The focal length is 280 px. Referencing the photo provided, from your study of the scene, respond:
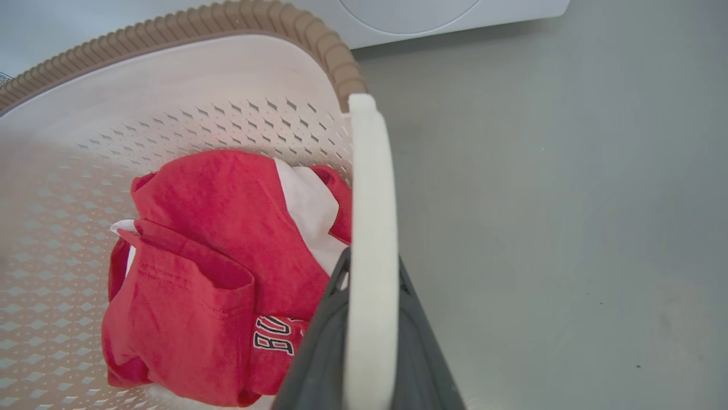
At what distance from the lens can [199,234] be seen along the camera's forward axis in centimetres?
17.6
